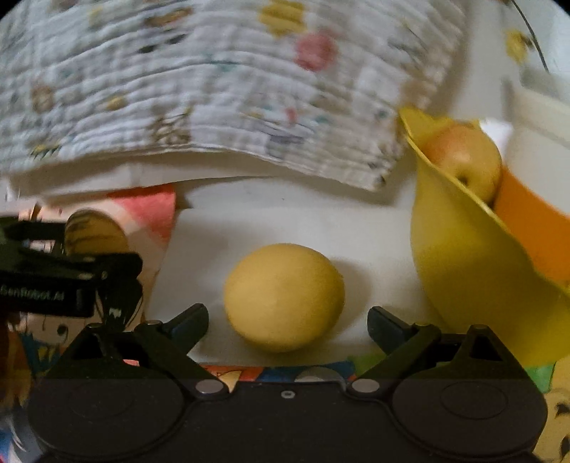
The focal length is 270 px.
Please report the distance between the lens and the striped melon near (95, 233). Report lengths in cm. Digits only.
Answer: 14.5
I want to know how far the apple-like fruit near (467, 160) is from the camera. Report lengths in cm. Digits only.
Answer: 11.9
What is the distance between the point at (497, 107) and the striped melon near (95, 233), measured point to point? Report lengths in cm. Digits only.
Answer: 34.8
depth from camera for the yellow bowl near (463, 264)
Report lengths in cm. Digits only.
Answer: 10.4
Measure how far the yellow bowl near (463, 264) and the point at (459, 49) are from each other. Report lengths in cm. Digits only.
Answer: 17.1
